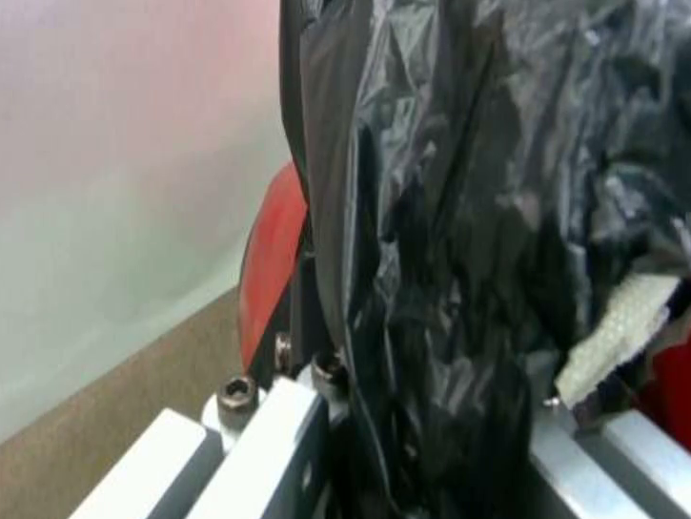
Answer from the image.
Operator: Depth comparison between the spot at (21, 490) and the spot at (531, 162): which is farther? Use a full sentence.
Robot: Measured from the camera, the farther of the spot at (21, 490) and the spot at (531, 162) is the spot at (21, 490).
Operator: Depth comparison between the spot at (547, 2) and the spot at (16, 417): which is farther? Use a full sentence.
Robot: Measured from the camera, the farther of the spot at (547, 2) and the spot at (16, 417) is the spot at (16, 417).
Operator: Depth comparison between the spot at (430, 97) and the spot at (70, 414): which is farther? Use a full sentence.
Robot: Measured from the camera, the farther of the spot at (430, 97) and the spot at (70, 414) is the spot at (70, 414).
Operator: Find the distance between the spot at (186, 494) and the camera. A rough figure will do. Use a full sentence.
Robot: The spot at (186, 494) has a depth from the camera of 7 cm.
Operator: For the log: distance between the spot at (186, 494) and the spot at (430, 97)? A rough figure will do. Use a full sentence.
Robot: The estimated distance from the spot at (430, 97) to the spot at (186, 494) is 6 cm.
